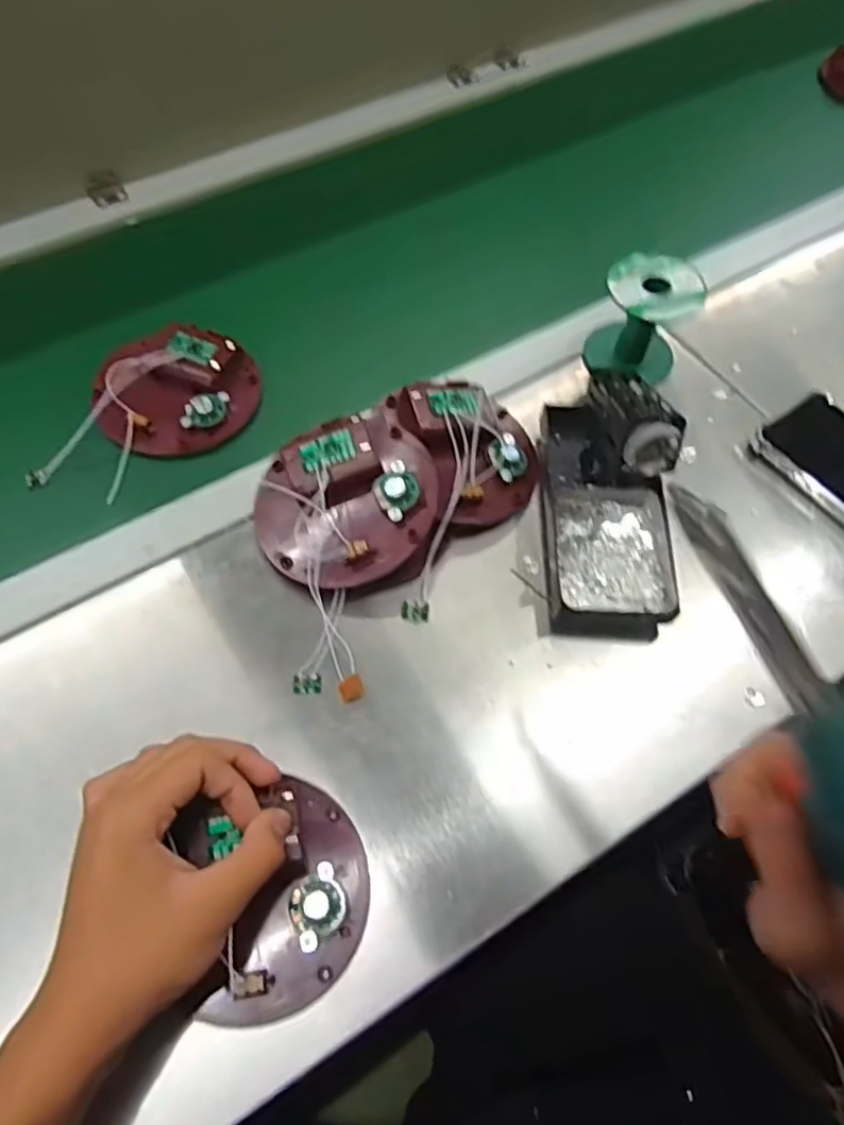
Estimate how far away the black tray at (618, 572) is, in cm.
46.8
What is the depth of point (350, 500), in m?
0.444
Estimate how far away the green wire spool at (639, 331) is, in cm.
53.0
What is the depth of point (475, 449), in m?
0.463
